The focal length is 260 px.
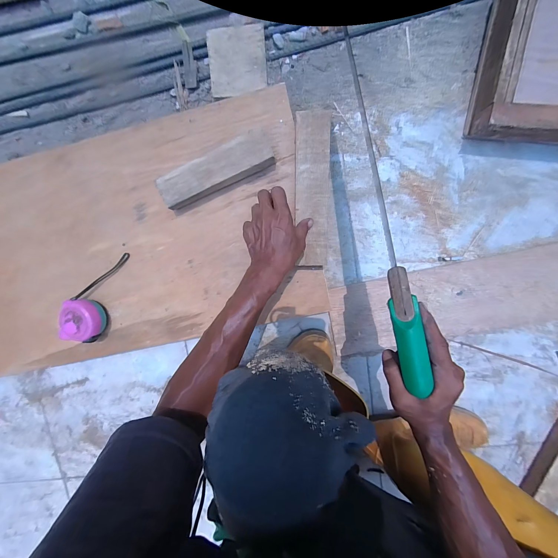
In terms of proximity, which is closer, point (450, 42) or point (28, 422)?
point (450, 42)

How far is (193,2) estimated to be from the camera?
1.613ft

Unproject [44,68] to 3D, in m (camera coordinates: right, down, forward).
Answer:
(-0.479, -0.430, 0.523)

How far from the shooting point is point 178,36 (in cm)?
49.7

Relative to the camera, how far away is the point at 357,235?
530 mm

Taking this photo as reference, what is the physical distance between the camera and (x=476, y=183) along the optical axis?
1.650 feet

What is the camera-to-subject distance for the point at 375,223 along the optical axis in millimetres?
522

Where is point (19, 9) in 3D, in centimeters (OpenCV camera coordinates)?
(-53.4, -55.5, 52.8)

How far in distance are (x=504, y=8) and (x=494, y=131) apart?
0.189m

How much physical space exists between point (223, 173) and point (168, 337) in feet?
1.100

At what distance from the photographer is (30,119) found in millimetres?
542

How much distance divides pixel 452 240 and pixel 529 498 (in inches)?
16.42

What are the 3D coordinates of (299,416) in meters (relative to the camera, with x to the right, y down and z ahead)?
(0.014, 0.096, 0.180)

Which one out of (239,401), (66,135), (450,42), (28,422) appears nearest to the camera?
(239,401)

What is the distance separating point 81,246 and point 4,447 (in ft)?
2.112

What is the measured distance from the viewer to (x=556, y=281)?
0.501 meters

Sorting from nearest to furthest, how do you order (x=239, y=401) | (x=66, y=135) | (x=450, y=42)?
(x=239, y=401) → (x=450, y=42) → (x=66, y=135)

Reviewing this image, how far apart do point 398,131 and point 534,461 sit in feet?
2.505

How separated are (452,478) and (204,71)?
2.422 ft

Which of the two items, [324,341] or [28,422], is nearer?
[324,341]

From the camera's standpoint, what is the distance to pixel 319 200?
1.407 feet

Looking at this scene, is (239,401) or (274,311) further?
(274,311)

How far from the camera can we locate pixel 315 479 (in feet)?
0.555
